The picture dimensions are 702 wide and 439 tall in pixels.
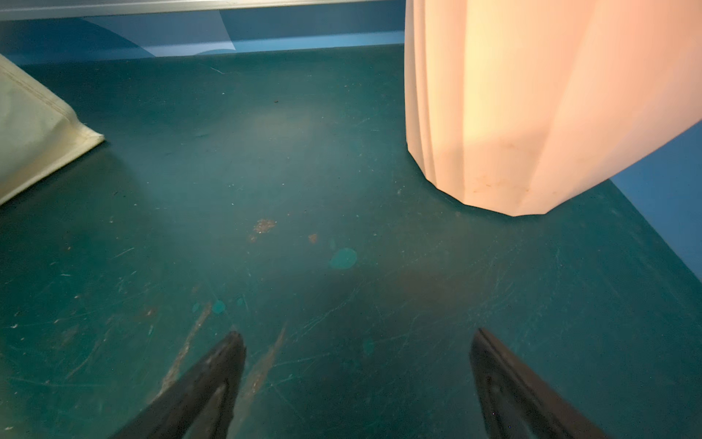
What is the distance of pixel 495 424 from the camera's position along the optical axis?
3.19 inches

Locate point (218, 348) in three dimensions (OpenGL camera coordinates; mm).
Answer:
(-44, -42, -82)

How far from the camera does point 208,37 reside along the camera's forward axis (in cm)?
35.7

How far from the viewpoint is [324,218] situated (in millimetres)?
201

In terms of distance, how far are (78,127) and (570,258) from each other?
0.448 metres

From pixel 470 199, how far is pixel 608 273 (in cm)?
10.2

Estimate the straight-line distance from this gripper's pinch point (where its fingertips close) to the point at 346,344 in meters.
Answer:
0.059

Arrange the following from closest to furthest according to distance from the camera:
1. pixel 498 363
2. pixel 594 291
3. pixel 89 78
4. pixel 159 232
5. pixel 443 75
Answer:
1. pixel 498 363
2. pixel 443 75
3. pixel 594 291
4. pixel 159 232
5. pixel 89 78

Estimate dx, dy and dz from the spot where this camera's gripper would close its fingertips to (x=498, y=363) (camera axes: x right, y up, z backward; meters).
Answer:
(0.047, 0.006, 0.017)

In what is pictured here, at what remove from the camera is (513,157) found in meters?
0.140

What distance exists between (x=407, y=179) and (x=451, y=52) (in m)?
0.110

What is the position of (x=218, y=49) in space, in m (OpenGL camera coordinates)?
(-0.196, 0.229, -0.370)

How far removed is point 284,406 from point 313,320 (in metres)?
0.043

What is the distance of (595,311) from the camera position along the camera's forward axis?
0.517ft

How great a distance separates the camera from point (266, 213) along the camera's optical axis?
0.205 metres

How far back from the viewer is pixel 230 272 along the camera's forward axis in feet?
0.580

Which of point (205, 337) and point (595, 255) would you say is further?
point (595, 255)

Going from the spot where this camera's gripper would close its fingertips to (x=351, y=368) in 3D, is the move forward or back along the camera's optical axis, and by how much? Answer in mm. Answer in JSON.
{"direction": "forward", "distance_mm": 47}

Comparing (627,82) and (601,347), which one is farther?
(601,347)

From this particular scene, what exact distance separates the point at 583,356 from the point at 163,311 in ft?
0.854

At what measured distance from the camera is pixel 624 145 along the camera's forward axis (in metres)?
0.120

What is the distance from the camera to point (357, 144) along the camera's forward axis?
253 millimetres

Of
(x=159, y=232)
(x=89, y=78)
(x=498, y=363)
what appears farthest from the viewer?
(x=89, y=78)

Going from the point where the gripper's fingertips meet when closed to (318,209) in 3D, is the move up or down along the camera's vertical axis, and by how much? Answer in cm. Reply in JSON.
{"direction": "up", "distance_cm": 5.4}

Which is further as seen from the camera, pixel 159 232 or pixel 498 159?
pixel 159 232

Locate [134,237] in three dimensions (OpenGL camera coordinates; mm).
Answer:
(-169, -18, -194)

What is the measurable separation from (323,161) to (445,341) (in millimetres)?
172
